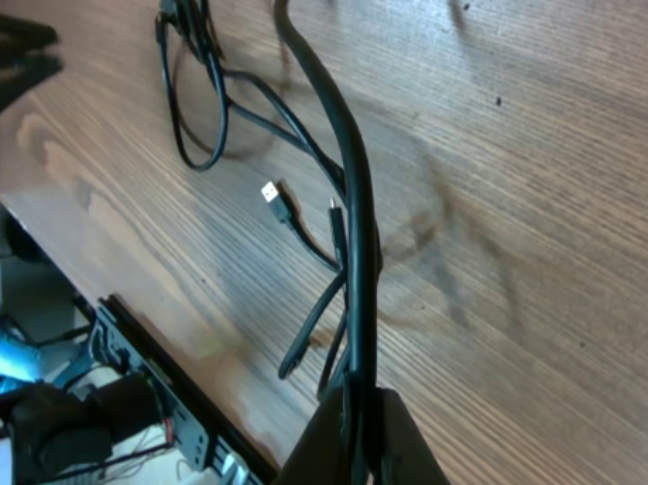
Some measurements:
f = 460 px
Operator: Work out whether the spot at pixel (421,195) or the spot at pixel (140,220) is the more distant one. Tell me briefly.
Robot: The spot at pixel (140,220) is deeper.
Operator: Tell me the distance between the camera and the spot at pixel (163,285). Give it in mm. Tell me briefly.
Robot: Close to 513 millimeters.
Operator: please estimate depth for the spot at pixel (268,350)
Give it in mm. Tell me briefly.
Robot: The depth is 412 millimeters.
